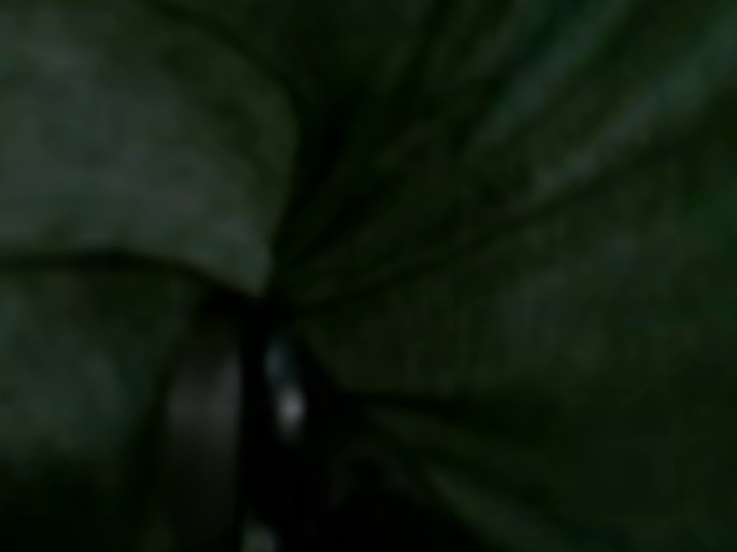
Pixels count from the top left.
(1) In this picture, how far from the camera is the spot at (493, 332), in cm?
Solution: 12.9 centimetres.
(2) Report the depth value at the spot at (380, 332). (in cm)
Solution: It's roughly 12.3 centimetres from the lens.
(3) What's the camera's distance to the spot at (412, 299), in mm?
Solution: Approximately 125 millimetres.
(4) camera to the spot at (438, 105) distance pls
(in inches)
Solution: It's 5.0 inches away.
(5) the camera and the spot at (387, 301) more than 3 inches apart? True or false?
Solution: true
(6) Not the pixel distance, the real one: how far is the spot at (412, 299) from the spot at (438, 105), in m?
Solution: Just about 0.025 metres.
